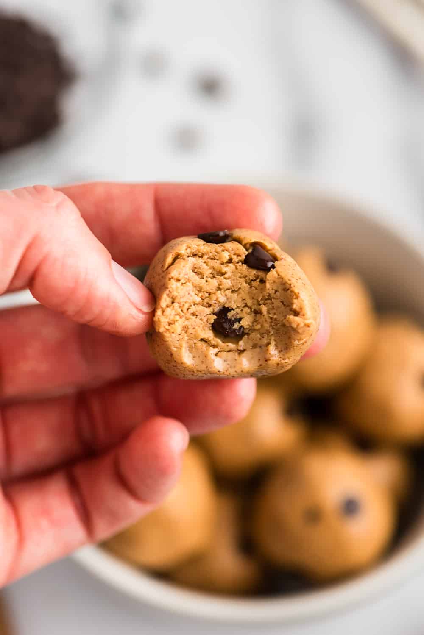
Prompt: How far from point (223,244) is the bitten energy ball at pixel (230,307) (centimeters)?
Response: 1.4

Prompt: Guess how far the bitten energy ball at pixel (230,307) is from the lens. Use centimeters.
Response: 21.5

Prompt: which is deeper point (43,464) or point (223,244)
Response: point (43,464)

